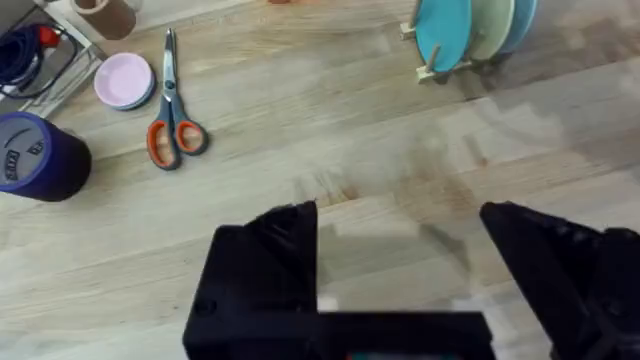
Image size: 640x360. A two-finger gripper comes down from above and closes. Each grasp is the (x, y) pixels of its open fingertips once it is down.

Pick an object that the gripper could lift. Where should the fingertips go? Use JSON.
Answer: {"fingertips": [[106, 108], [151, 61]]}

